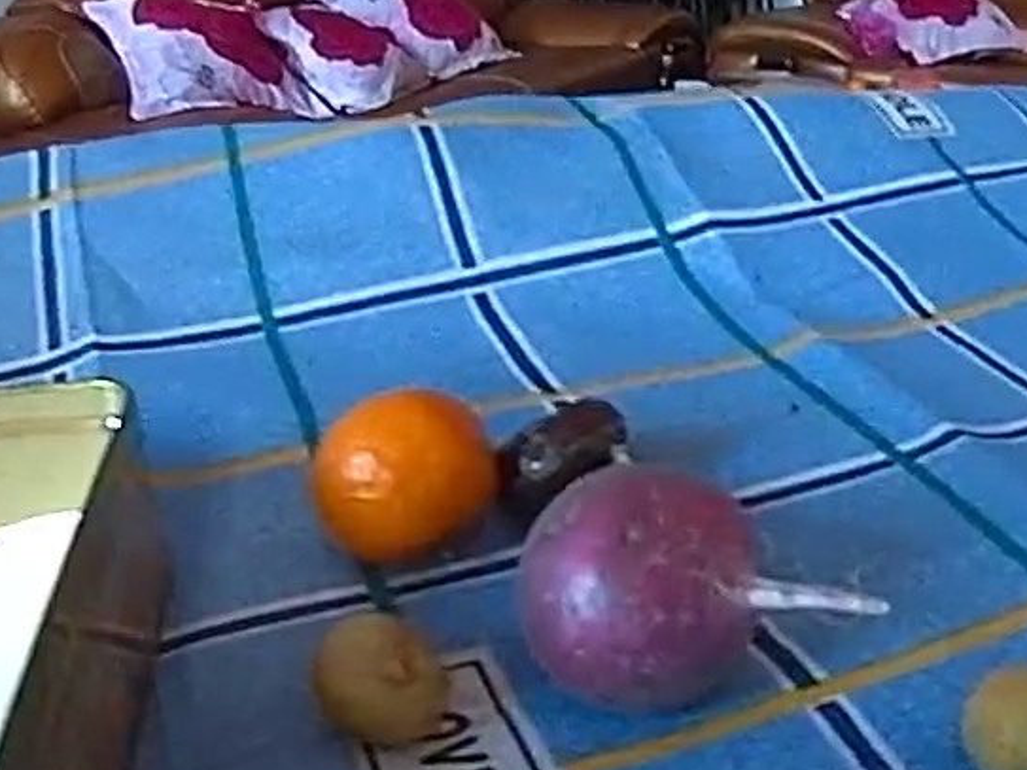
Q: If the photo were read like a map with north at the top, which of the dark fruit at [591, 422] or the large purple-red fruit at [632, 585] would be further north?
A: The dark fruit
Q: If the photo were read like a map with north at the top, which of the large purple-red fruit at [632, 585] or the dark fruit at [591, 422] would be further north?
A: The dark fruit
